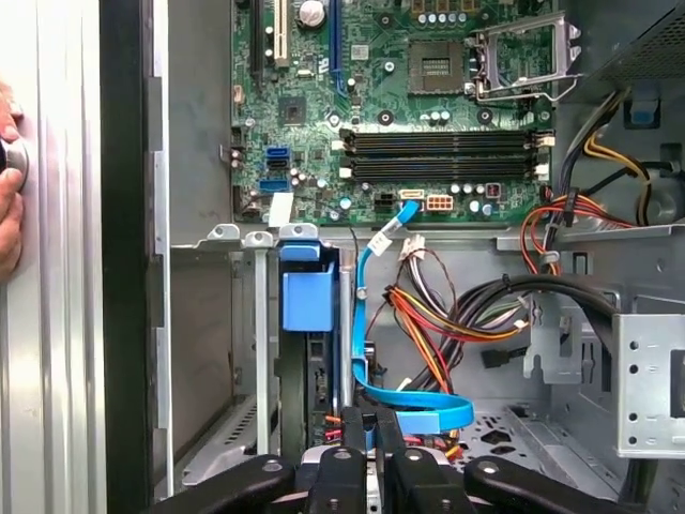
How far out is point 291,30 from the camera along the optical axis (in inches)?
12.87

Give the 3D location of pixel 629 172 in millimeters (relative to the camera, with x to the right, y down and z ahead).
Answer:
(218, -68, 318)

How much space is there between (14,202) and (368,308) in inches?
12.28

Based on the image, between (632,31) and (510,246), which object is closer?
(632,31)

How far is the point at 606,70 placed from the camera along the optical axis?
26.6 cm

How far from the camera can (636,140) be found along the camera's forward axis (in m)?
0.321

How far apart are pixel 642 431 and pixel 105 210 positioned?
244 mm

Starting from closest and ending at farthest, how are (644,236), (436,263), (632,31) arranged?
(644,236)
(632,31)
(436,263)

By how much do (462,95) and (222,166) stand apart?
7.48 inches

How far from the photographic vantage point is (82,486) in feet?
1.199

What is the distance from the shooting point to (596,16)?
0.268 metres

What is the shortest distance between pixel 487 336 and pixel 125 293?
20.4cm

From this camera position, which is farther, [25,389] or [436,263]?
[25,389]

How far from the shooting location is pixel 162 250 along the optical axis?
0.183 meters

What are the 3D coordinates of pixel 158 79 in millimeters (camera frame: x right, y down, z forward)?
(-79, -79, 181)

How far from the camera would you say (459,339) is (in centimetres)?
26.3

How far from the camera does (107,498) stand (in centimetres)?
17.9

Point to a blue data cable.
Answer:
(412, 402)

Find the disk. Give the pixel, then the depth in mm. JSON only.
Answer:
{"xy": [310, 353], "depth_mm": 194}
